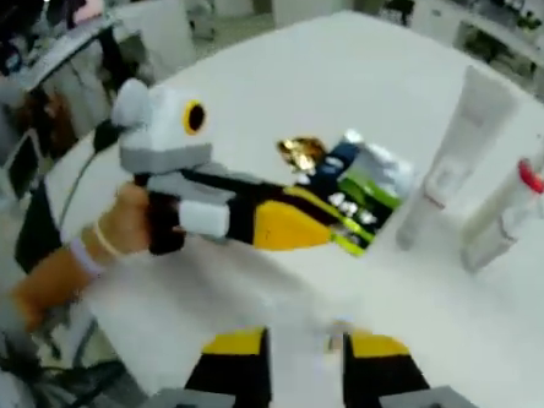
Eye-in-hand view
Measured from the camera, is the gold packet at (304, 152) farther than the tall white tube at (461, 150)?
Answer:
Yes.
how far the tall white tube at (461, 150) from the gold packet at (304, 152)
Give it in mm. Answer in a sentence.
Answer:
The distance separating the tall white tube at (461, 150) and the gold packet at (304, 152) is roughly 221 mm.
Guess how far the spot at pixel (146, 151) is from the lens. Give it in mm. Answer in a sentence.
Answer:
The estimated depth of the spot at pixel (146, 151) from the camera is 184 mm.
